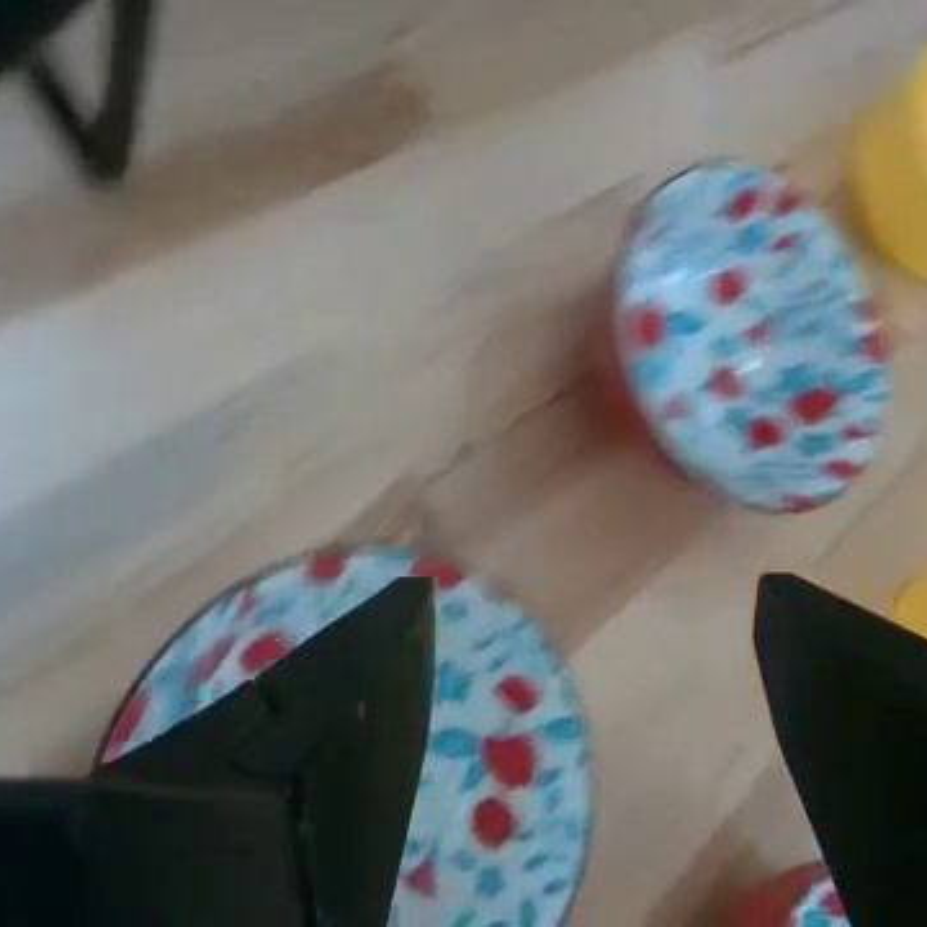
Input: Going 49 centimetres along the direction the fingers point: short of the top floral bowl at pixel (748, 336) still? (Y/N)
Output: N
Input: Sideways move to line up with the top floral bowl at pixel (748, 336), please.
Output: Right 0.077 metres
